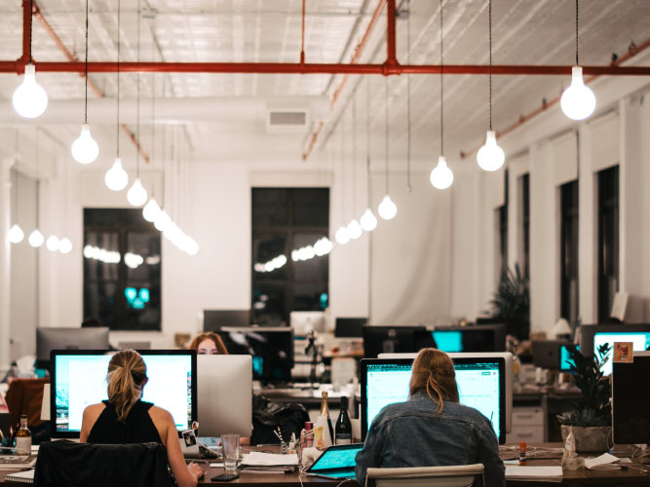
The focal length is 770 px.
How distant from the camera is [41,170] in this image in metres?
13.5

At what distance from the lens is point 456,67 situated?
6220 millimetres

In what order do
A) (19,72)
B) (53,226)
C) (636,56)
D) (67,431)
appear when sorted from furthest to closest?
1. (53,226)
2. (636,56)
3. (19,72)
4. (67,431)

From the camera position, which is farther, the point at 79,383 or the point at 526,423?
the point at 526,423

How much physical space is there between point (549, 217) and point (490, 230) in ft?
8.61

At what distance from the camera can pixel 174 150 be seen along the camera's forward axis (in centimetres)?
1416

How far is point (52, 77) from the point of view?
8.85 m

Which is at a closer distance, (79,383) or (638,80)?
(79,383)

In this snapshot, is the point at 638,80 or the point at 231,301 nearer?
the point at 638,80

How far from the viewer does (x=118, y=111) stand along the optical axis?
8.03 meters

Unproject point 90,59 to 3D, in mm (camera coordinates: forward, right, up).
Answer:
(8353, -2579, 2019)

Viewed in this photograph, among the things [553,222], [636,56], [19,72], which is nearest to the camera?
[19,72]

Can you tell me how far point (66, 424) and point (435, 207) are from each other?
12175 millimetres

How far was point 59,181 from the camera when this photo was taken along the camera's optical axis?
1453 centimetres

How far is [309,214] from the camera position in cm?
1538

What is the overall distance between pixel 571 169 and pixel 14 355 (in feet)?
31.3

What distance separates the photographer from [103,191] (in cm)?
1468

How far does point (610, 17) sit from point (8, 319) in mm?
8828

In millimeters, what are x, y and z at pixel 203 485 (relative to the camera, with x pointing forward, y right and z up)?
(3354, -533, -1060)

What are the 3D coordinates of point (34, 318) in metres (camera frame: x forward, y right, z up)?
(13.96, -5.35, -1.37)

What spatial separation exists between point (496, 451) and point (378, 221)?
12241 mm

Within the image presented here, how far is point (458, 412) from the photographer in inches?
117

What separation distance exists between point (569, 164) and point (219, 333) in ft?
18.9
